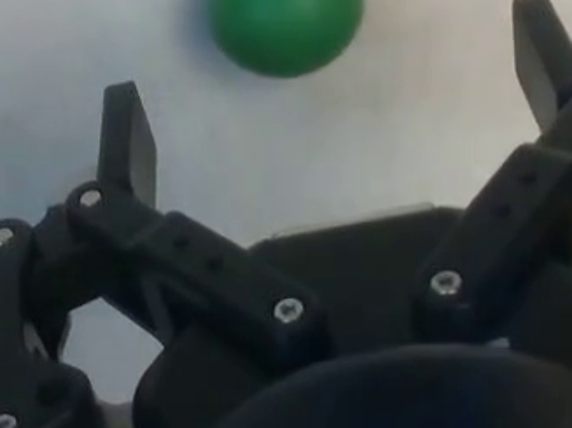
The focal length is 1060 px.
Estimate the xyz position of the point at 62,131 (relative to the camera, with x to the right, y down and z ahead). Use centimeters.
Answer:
(-7.2, -2.7, 33.9)

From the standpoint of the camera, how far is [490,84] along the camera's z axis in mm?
350

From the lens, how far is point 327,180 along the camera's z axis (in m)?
0.361

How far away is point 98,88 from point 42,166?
0.034 metres

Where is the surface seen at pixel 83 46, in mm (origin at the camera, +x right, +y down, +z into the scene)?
(-63, -52, 324)

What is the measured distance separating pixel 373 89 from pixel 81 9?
97mm

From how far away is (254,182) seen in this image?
0.358 m

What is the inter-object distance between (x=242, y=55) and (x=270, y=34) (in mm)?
13

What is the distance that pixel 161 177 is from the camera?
35.2cm

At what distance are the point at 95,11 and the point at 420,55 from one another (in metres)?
0.103

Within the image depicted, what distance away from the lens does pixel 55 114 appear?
0.335 m

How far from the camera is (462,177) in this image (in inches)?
14.47

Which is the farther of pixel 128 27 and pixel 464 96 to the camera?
pixel 464 96

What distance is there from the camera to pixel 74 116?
1.104 feet

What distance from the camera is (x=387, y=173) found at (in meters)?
0.363

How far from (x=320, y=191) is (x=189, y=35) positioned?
0.073 metres

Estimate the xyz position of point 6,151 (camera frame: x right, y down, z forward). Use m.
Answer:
(-0.091, -0.020, 0.340)

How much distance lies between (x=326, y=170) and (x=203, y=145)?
0.043 meters

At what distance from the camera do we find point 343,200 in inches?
14.41
